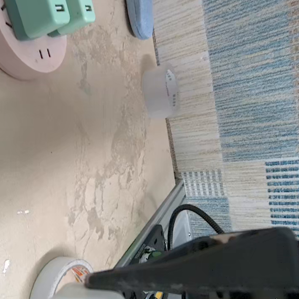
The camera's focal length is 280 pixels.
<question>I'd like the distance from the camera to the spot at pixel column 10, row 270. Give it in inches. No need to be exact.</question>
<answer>9in</answer>
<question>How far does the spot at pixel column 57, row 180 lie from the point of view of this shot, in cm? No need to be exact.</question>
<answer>31cm</answer>
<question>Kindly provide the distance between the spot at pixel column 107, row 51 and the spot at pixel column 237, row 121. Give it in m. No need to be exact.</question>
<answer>0.36m</answer>
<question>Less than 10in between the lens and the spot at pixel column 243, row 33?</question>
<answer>no</answer>
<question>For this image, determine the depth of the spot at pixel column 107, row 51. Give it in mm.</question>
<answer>459mm</answer>
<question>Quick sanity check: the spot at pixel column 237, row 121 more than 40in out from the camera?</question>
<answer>no</answer>
